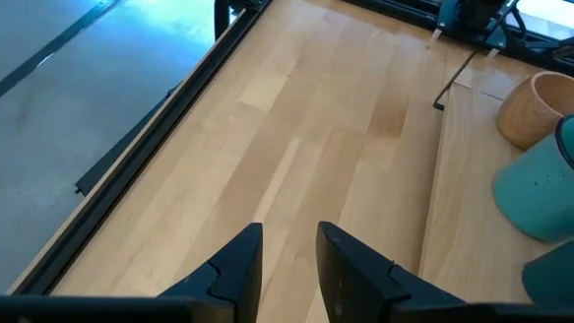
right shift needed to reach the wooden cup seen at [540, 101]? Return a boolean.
true
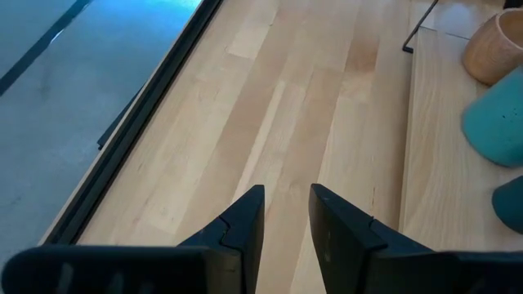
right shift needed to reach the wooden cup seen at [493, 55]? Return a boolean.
true
